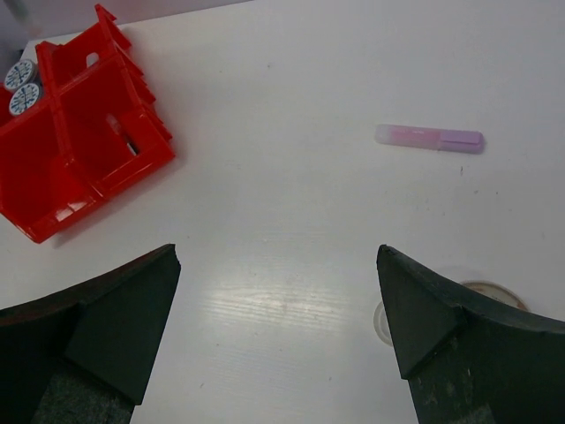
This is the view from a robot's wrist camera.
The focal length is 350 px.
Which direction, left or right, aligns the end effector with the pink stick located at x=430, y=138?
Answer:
right
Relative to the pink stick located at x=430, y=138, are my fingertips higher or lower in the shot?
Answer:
lower
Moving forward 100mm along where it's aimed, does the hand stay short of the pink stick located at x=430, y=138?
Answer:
yes
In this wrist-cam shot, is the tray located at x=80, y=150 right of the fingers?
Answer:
no
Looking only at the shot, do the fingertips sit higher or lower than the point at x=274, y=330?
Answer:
higher
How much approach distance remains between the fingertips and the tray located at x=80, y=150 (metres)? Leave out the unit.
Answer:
0.287
